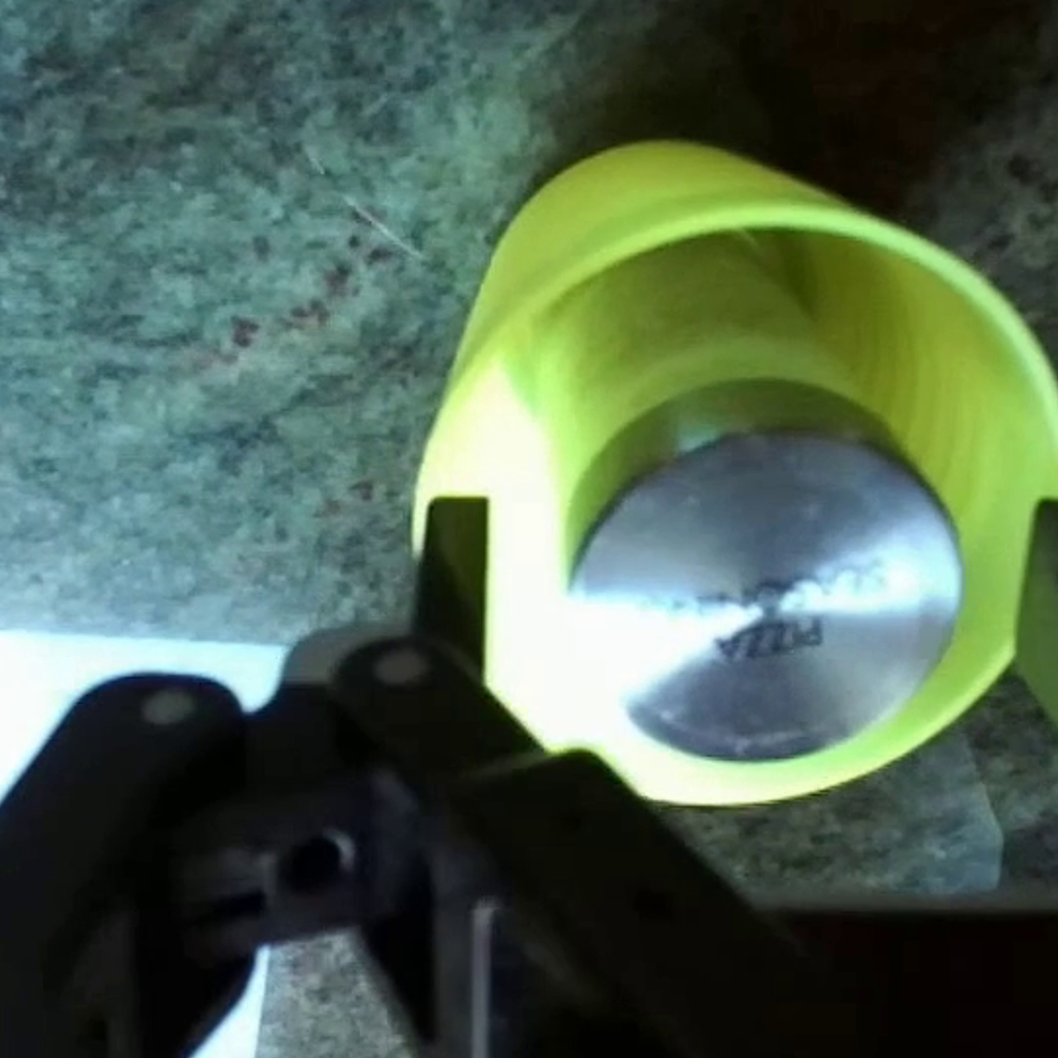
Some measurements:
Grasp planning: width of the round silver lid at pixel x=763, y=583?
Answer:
around 4.0 cm
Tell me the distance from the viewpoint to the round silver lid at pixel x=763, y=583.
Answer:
around 15.8 cm
